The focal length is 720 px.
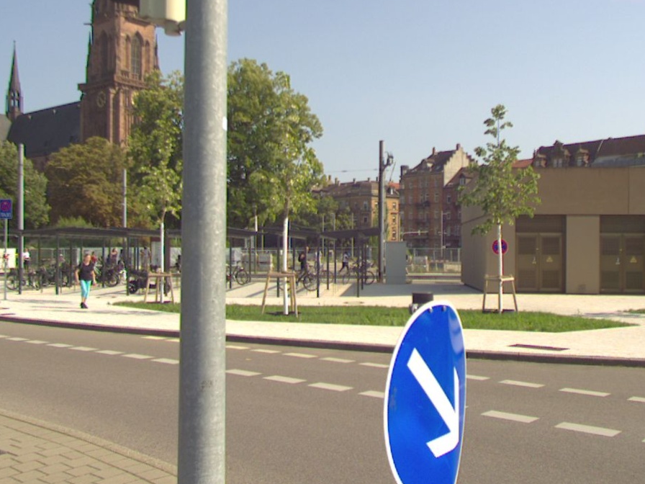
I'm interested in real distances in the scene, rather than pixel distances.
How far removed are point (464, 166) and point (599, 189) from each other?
8.60 m

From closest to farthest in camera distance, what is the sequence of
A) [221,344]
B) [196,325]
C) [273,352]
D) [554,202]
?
[273,352]
[221,344]
[196,325]
[554,202]

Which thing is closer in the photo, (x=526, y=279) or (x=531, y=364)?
(x=531, y=364)

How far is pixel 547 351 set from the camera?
10.9 metres

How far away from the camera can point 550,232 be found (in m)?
26.5

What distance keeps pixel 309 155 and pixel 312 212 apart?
146cm

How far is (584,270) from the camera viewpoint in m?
26.1

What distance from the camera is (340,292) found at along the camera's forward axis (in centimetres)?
3083

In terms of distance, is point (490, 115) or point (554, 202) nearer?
point (490, 115)

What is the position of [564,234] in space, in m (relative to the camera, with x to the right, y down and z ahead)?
(8.88, -0.26, 26.39)

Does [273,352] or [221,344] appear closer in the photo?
[273,352]

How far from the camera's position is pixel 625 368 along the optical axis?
9.76 metres

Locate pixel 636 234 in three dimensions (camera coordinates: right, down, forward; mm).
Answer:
(11465, -273, 26273)

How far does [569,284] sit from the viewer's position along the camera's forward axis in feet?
85.6

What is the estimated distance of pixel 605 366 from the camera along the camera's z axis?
990cm

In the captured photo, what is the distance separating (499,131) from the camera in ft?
64.6

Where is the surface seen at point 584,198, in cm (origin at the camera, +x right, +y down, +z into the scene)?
(949, -152, 2607)

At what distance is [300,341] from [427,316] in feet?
15.1

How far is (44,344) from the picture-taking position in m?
11.9

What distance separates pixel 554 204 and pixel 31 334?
62.6 feet

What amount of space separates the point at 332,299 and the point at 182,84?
23.5 m

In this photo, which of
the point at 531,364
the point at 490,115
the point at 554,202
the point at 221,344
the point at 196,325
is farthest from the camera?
the point at 554,202

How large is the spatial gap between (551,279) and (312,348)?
1709 cm
